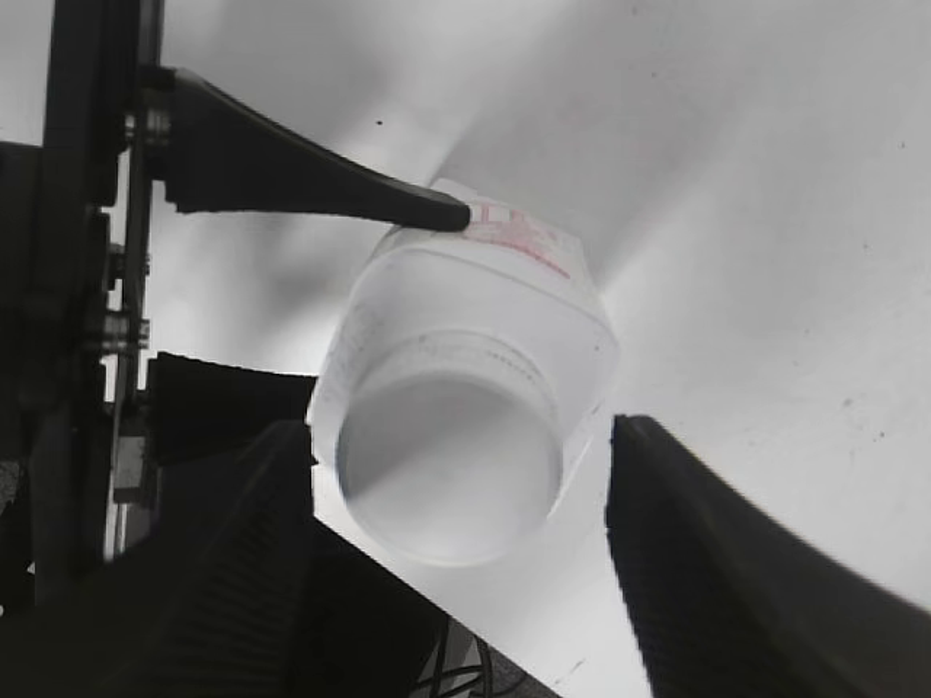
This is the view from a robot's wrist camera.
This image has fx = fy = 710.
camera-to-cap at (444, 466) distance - 0.12 m
